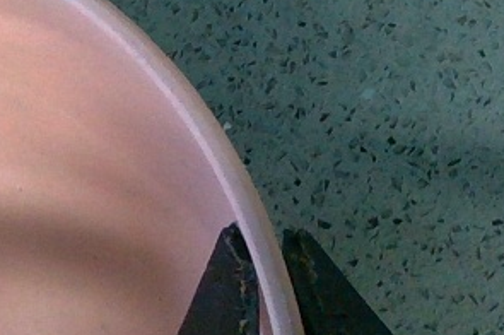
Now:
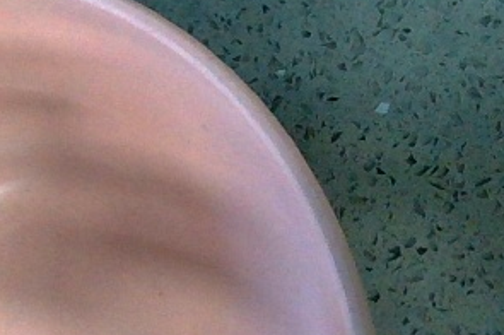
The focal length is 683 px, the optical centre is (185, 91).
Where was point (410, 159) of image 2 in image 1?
[390, 140]
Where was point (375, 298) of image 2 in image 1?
[353, 262]
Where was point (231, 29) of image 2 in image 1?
[233, 16]
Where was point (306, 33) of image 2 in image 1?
[301, 23]
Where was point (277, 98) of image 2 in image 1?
[272, 80]
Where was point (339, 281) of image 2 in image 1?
moved
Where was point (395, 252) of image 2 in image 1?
[373, 222]
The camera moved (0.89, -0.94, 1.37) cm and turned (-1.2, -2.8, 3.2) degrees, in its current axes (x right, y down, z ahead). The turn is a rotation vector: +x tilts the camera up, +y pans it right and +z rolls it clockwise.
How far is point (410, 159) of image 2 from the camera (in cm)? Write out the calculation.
Match in image 1: (390, 140)
Lens distortion: small
Without the rotation = (390, 140) rotated by (1.2, 2.8, -3.2) degrees = (429, 114)
Parallax in y = 114 - 159 = -45 px
Pixels from centre = 114 - 91 = 23 px
Depth = (focal length * move down - pixels from centre * move ahead) / parallax = (683 * (-0.94) - 23 * 1.37) / (-45) = (-642.02 - 31.51) / (-45) = -673.53 / (-45) = 15.0 cm
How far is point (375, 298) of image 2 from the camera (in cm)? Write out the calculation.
Match in image 1: (353, 262)
Lens distortion: small
Without the rotation = (353, 262) rotated by (1.2, 2.8, -3.2) degrees = (397, 238)
Parallax in y = 238 - 298 = -60 px
Pixels from centre = 238 - 91 = 147 px
Depth = (focal length * move down - pixels from centre * move ahead) / parallax = (683 * (-0.94) - 147 * 1.37) / (-60) = (-642.02 - 201.39) / (-60) = -843.41 / (-60) = 14.1 cm
